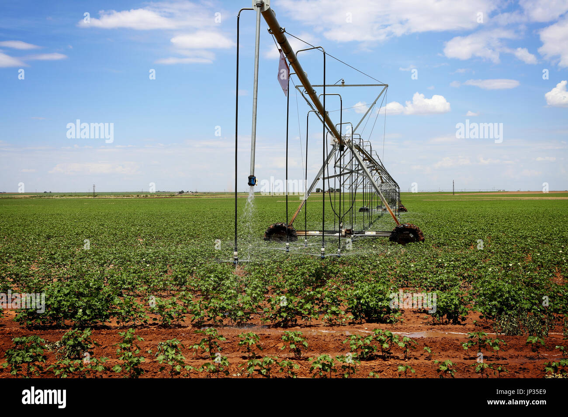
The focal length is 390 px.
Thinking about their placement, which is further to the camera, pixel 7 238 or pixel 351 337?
pixel 7 238

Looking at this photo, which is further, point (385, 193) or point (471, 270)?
point (385, 193)

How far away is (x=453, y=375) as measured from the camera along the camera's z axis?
556cm

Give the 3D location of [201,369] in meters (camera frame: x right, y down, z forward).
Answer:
(-1.25, 2.45, 5.93)

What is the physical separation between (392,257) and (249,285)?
648cm

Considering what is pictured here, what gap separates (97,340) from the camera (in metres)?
7.10

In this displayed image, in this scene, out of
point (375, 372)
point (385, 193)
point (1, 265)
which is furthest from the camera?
point (385, 193)

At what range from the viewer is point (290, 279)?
408 inches

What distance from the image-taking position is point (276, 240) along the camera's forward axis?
61.2 ft

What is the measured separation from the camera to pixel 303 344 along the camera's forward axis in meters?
6.33

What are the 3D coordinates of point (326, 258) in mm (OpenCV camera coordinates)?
(1534, 1805, 14211)

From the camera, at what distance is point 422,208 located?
56.9 meters

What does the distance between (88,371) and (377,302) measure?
5495mm

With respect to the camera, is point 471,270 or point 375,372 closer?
point 375,372

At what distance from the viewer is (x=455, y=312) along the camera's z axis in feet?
27.0

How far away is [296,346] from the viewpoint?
22.0ft

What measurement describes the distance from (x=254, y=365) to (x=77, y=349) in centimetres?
293

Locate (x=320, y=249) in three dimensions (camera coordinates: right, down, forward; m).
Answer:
(1.55, 1.74, 16.61)

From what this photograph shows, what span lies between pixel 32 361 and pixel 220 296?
4008mm

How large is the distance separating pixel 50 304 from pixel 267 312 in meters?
4.57

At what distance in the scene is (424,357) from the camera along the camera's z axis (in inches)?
248

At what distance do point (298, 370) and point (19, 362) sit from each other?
4017 millimetres

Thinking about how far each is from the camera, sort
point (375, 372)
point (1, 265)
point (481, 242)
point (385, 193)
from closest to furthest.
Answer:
point (375, 372) < point (1, 265) < point (481, 242) < point (385, 193)
